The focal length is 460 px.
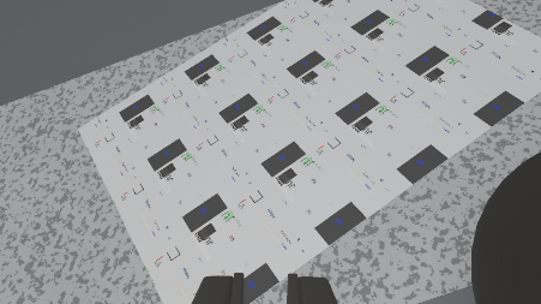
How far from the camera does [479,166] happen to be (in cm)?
26.2

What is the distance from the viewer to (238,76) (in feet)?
1.18

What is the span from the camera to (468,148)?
0.890 feet

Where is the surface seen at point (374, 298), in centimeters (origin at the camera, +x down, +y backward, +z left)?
(7.6, -23.2, -5.4)

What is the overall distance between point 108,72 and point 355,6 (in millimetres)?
218

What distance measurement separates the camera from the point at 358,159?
286 millimetres

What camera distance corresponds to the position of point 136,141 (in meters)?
0.34

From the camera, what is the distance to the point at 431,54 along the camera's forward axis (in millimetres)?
322

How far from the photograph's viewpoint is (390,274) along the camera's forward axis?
0.780 ft

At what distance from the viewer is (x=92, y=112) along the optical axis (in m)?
0.38

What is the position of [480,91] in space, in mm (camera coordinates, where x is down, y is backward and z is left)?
(-38, -293, -135)

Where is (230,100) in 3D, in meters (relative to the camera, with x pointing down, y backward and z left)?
(-0.038, -0.345, 0.030)

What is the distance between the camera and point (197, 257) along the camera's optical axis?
0.27 meters
